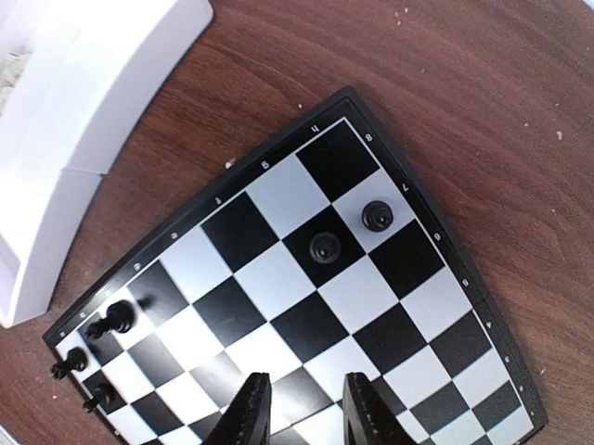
gap between jaw tips and the black-and-grey chessboard at 225,287? Use a full sentence.
=> From the end effector fingertips to the black-and-grey chessboard at 225,287 it is 3.3 inches.
In its own camera frame, must the tool tip rise or drop to point straight at the small black plastic chessman at 77,361? Use a full sentence.
=> From the wrist cam's viewpoint, getting the tool on the small black plastic chessman at 77,361 means going down.
Would the small black plastic chessman at 77,361 remain out ahead of the end effector after it moves 5 inches forward? Return a boolean.
=> False
